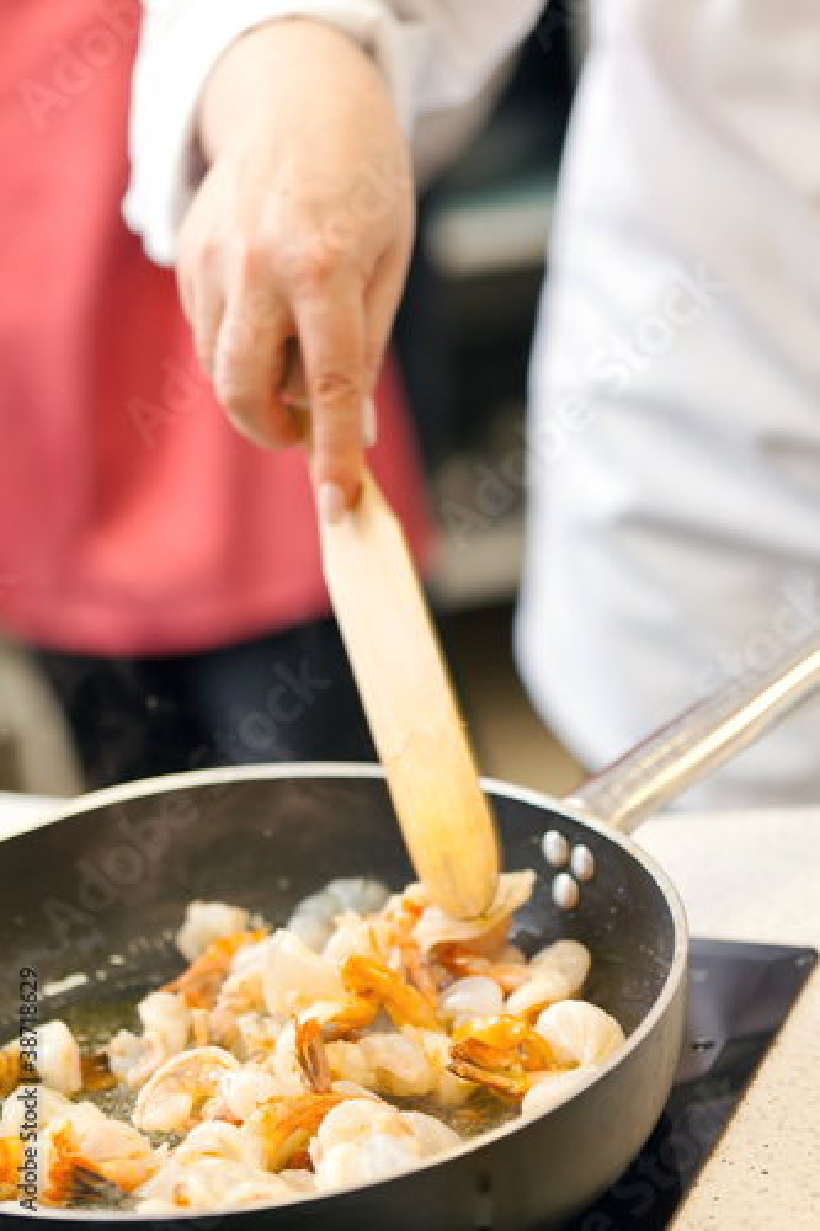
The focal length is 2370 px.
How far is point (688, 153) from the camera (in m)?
1.17
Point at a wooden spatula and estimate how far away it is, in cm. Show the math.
Location: (410, 705)
Opposite edges: (365, 473), (474, 917)
Apparent size = √((474 − 365)² + (917 − 473)²) = 457 px
Real size ≈ 17.0 cm
Distance from the camera = focal length × real size / apparent size = 2370 × 17.0 / 457 = 88.2 cm
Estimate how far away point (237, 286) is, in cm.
93.3
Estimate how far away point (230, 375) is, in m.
0.94
